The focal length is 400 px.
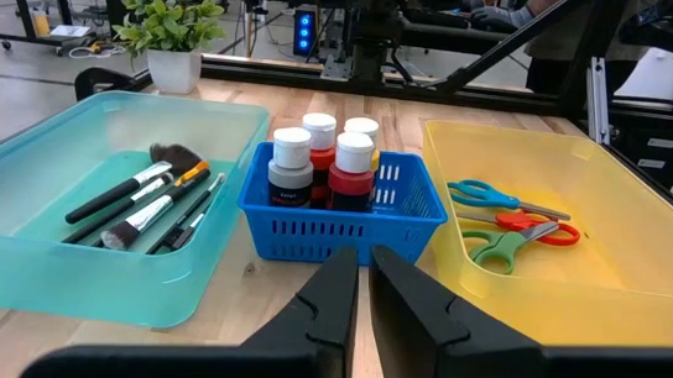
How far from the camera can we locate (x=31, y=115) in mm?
2587

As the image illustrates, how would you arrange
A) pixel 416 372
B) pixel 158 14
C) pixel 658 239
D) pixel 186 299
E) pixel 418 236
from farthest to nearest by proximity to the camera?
pixel 158 14
pixel 658 239
pixel 418 236
pixel 186 299
pixel 416 372

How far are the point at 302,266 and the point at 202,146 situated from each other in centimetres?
21.5

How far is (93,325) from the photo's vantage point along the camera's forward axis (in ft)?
0.822

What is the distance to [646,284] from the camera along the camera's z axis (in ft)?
1.088

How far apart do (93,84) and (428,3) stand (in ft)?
1.617

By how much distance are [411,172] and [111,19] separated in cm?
499.5

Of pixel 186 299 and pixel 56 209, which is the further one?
pixel 56 209

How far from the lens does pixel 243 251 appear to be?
325 millimetres

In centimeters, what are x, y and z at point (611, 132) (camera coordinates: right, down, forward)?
(49.2, -10.1, 72.3)

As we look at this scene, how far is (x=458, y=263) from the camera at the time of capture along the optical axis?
0.262 m

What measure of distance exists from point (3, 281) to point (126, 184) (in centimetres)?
14.9

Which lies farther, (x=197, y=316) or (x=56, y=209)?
(x=56, y=209)

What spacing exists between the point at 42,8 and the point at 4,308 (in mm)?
5283

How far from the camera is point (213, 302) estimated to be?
278mm

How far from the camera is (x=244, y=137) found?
1.462ft

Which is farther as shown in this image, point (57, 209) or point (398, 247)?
point (57, 209)

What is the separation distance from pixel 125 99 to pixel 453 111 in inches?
20.09

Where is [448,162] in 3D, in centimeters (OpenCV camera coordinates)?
(12.9, -3.1, 46.5)

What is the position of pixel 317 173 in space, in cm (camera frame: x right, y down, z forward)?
(-1.6, -1.2, 32.4)

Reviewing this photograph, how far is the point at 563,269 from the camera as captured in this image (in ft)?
1.142

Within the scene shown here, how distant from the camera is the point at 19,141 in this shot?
0.316 metres

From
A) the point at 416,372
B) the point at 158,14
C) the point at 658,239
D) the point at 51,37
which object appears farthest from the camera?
the point at 51,37
